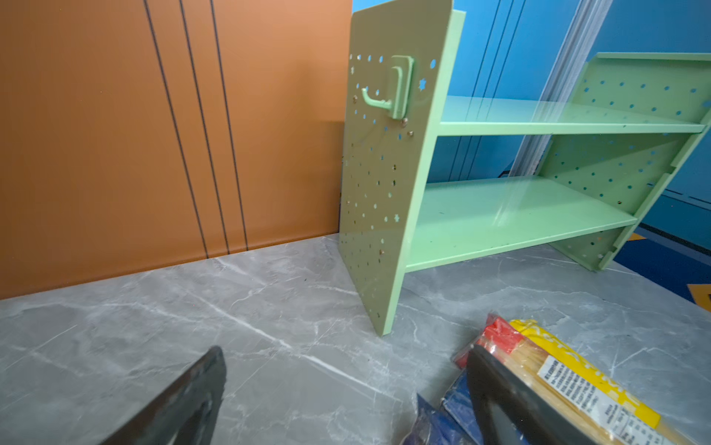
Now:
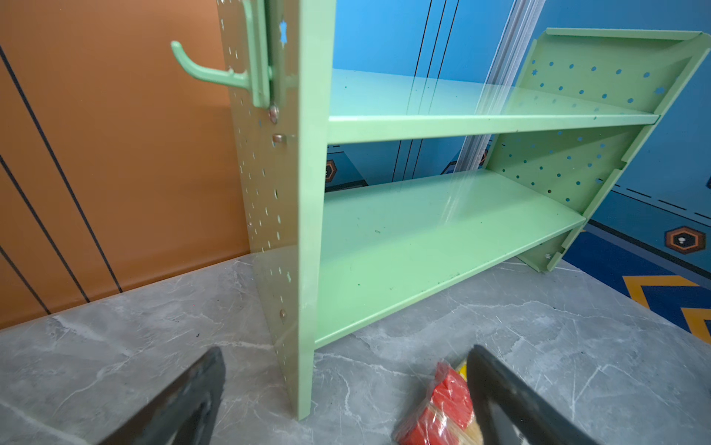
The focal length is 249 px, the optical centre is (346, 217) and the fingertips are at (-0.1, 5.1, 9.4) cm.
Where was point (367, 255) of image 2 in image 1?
[435, 226]
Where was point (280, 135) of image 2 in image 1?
[411, 132]
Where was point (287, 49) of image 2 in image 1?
[424, 91]
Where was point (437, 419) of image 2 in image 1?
[487, 346]
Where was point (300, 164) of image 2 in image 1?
[423, 146]
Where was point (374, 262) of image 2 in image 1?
[441, 231]
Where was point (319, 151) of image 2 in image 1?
[432, 140]
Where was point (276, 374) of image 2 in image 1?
[361, 309]
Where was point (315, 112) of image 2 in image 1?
[434, 119]
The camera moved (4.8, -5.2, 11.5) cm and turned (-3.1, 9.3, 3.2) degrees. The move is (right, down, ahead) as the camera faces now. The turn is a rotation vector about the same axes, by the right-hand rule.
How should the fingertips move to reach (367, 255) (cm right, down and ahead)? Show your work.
Match in image 1: (435, 226)
Lens distortion: small
Without the rotation = (435, 226) rotated by (3.1, -9.3, -3.2) degrees = (392, 209)
Parallax in y = 209 - 255 = -46 px
Pixels from centre = 209 - 217 = -8 px
Depth = (focal length · move down - pixels from centre · move ahead) / parallax = (249 · (-5.2) - (-8) · 11.5) / (-46) = (-1294.8 - (-92)) / (-46) = -1202.8 / (-46) = 26.1 cm
Right of the camera ≈ 2.2 cm
Down from the camera ≈ 3.7 cm
From the fingertips = (right, down, depth) - fingertips = (2.2, 3.7, 26.1) - (-0.1, 5.1, 9.4) = (2.3, -1.4, 16.7) cm
Between the fingers? no
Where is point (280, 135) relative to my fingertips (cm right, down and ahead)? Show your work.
Match in image 1: (411, 132)
Lens distortion: small
Without the rotation = (411, 132) rotated by (3.1, -9.3, -3.2) degrees = (365, 117)
Parallax in x = 365 - 280 = 85 px
Pixels from centre = 365 - 346 = 19 px
Depth = (focal length · move right - pixels from centre · move ahead) / parallax = (249 · 4.8 - 19 · 11.5) / 85 = (1195.2 - 218.5) / 85 = 976.7 / 85 = 11.5 cm
Right of the camera ≈ -3.1 cm
Down from the camera ≈ -3.6 cm
From the fingertips = (right, down, depth) - fingertips = (-3.1, -3.6, 11.5) - (-0.1, 5.1, 9.4) = (-3.0, -8.7, 2.1) cm
Between the fingers? no
